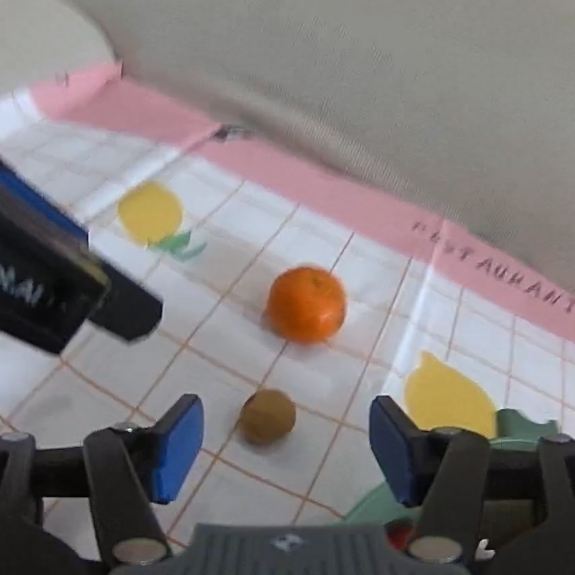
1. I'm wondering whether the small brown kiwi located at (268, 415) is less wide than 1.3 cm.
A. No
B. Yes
A
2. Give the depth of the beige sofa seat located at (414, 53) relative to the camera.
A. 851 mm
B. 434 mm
B
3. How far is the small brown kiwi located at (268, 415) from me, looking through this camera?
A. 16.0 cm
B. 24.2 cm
B
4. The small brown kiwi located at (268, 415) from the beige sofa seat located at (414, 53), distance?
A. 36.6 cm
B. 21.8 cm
A
